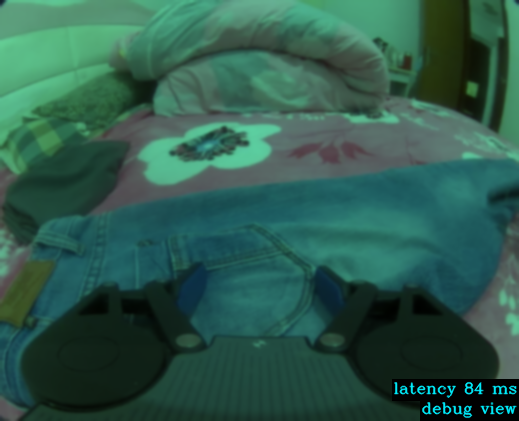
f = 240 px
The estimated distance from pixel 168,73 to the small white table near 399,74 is 1964 mm.
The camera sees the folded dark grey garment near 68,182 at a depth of 237 mm.
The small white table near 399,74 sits 1602 mm from the camera.
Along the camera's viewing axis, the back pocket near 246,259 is 159 mm out.
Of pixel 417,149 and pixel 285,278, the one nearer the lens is pixel 285,278.
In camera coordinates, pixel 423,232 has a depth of 191 mm.
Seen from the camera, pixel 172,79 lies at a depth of 547 mm.
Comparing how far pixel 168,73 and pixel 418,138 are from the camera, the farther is pixel 168,73.
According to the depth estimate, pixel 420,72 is 1531 mm from the camera.
